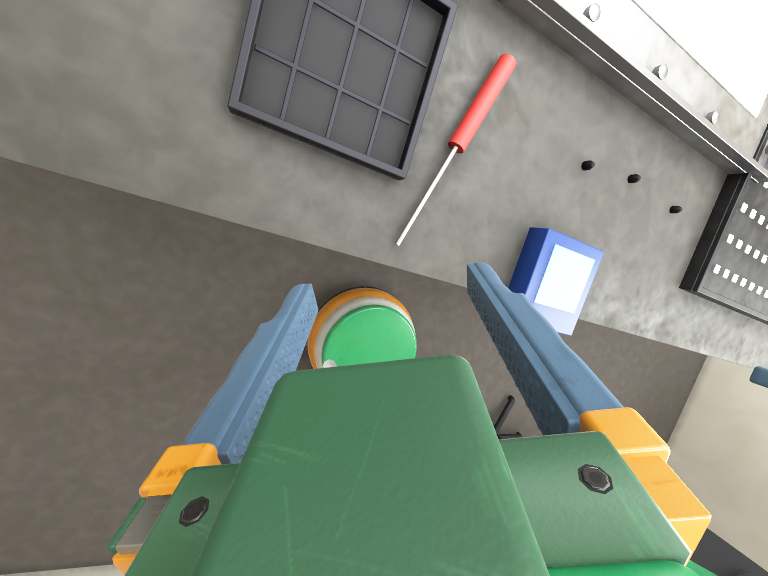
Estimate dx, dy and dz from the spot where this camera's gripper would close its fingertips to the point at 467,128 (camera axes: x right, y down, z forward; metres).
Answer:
(0.112, -0.219, 0.266)

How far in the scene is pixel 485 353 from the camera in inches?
61.27

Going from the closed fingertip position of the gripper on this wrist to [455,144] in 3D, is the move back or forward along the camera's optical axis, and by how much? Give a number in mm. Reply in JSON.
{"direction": "forward", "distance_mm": 271}

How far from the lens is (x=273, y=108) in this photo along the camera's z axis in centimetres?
36.7

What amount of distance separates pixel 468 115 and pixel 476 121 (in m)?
0.014

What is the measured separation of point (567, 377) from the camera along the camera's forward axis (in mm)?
83

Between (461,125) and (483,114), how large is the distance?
0.113 ft

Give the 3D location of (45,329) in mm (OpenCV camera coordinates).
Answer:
(-1018, 125, 951)

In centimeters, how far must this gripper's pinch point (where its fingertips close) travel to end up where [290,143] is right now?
30.6

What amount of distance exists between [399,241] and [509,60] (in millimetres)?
288

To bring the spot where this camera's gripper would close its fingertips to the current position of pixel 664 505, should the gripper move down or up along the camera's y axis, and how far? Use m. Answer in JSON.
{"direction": "down", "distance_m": 0.038}

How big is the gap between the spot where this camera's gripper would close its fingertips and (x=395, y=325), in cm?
96.4

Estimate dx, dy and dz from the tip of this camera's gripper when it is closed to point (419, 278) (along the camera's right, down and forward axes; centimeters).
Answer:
(14.7, -4.0, 117.0)

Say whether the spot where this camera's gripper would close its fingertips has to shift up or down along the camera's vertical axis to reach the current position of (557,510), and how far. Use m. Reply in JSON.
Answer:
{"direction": "down", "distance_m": 0.034}

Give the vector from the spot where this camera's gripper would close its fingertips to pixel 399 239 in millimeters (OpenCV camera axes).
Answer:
(19, -68, 278)

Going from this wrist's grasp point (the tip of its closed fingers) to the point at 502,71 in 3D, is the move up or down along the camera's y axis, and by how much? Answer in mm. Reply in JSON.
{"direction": "up", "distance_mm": 296}

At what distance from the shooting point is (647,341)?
1.982m

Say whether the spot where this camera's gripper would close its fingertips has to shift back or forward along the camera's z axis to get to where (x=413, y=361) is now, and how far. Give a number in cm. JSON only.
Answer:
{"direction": "back", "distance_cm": 11.9}

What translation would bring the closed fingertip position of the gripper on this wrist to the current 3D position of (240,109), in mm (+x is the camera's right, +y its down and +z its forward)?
(-158, -193, 173)

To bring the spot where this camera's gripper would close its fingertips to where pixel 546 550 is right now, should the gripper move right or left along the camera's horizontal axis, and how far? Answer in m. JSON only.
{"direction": "right", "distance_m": 0.019}
